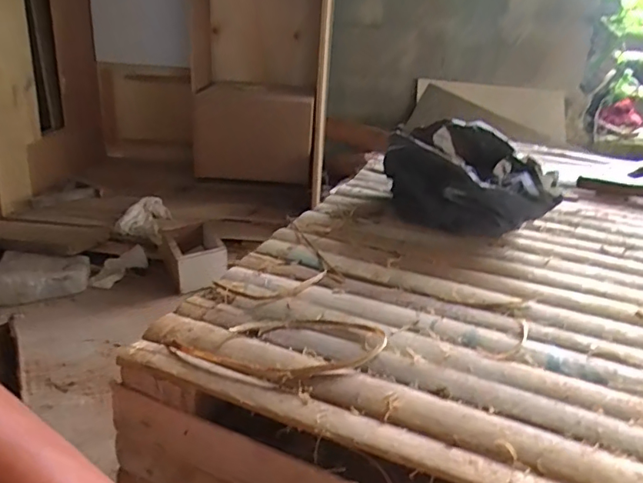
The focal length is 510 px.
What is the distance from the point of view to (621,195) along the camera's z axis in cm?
63.9

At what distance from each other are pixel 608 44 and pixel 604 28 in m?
0.068

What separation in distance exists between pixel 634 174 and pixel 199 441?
616mm

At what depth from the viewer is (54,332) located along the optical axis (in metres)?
1.083

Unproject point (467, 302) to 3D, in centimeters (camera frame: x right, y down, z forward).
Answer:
(10.9, 4.6, 38.4)

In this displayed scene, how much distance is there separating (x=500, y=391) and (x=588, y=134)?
2369 mm

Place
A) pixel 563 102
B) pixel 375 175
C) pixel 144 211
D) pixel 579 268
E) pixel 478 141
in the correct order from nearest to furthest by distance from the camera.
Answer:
pixel 579 268 → pixel 478 141 → pixel 375 175 → pixel 144 211 → pixel 563 102

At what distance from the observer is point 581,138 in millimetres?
2298

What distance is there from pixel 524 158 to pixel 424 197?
10.0 cm

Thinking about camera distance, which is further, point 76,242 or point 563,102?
point 563,102

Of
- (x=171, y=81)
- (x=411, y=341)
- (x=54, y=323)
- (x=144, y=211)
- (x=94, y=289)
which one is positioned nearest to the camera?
(x=411, y=341)

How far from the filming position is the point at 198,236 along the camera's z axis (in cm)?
137.7

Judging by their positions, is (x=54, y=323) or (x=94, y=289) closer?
(x=54, y=323)

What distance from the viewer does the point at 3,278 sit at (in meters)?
1.208

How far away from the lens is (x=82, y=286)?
4.070 feet

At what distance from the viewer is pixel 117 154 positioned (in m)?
2.206

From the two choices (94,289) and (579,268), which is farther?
(94,289)

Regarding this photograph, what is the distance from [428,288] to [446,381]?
4.43 inches

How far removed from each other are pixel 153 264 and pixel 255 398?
3.733ft

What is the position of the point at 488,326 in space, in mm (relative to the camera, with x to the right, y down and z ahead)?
(116, 59, 359)

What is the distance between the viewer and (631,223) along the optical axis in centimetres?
55.6

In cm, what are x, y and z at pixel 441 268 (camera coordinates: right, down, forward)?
(10.2, 2.3, 43.6)

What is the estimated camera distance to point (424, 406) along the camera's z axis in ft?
0.919
